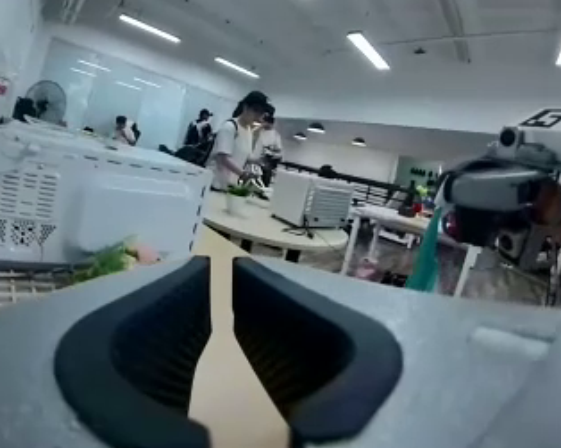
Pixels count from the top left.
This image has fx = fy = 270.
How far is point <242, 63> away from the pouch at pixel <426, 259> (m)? about 6.21 m
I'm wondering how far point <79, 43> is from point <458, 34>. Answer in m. about 6.50 m
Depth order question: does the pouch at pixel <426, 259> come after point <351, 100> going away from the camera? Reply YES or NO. NO
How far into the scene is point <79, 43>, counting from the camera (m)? about 3.20 m
